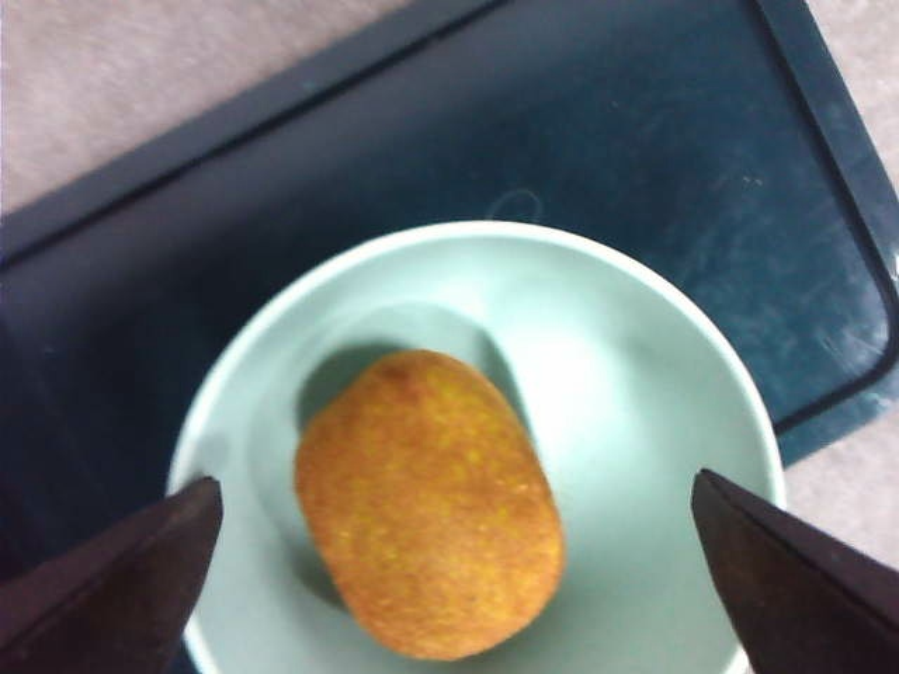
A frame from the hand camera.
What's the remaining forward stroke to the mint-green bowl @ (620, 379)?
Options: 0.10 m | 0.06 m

0.06 m

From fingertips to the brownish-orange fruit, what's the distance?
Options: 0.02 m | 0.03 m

0.02 m

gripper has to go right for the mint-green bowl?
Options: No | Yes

Yes

